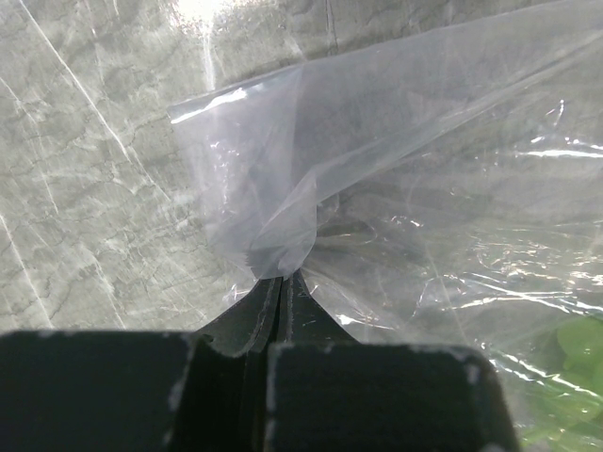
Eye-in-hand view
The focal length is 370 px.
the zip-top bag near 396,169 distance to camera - 4.9 inches
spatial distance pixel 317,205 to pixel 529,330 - 4.4 inches
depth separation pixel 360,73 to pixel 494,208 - 0.8 inches
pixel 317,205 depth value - 5.2 inches
